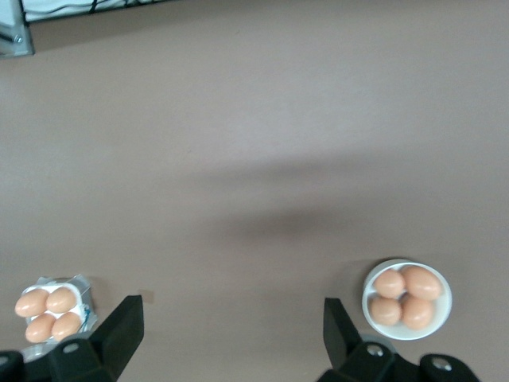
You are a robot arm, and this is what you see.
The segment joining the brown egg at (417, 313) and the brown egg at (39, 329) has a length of 23.0 in.
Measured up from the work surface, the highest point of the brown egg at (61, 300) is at 2.0 in.
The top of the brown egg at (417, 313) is 2.0 in above the work surface.
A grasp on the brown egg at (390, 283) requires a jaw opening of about 1.6 in.
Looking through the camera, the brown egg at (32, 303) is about 19.1 in away.
